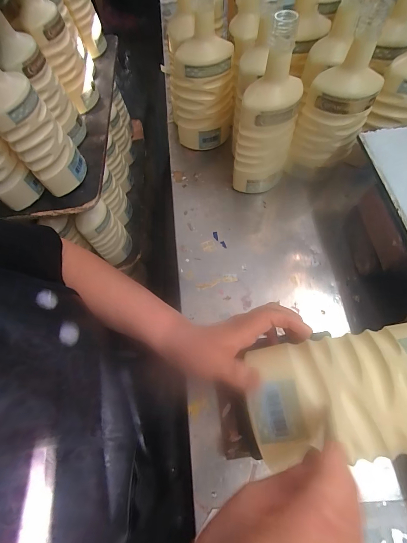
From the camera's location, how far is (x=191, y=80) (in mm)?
416

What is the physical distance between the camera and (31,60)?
385 mm

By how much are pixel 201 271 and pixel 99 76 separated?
1.842 ft

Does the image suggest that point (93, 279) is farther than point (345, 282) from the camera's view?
No

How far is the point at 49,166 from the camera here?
1.397ft

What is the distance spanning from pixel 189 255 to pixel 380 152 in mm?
326

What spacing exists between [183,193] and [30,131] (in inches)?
10.09

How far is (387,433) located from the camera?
22.7 cm

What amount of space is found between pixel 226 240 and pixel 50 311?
0.290 metres

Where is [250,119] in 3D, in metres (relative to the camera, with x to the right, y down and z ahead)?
(0.069, -0.222, 0.373)

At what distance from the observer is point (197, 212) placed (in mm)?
492

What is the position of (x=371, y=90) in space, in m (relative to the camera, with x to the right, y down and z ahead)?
(0.238, -0.256, 0.357)

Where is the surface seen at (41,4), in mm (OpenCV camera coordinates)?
(-262, -433, 402)

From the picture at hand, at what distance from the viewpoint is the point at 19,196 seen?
46.0cm

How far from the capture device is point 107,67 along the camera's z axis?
0.638 m

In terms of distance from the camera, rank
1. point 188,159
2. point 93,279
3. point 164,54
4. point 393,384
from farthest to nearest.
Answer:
point 164,54, point 188,159, point 93,279, point 393,384

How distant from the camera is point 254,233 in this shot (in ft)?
1.525

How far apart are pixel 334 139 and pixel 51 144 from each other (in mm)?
453

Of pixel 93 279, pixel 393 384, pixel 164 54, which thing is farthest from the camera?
pixel 164 54

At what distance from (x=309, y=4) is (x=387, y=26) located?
0.145 meters

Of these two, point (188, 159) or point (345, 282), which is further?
point (188, 159)

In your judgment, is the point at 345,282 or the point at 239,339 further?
the point at 345,282

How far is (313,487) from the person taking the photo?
0.510 feet
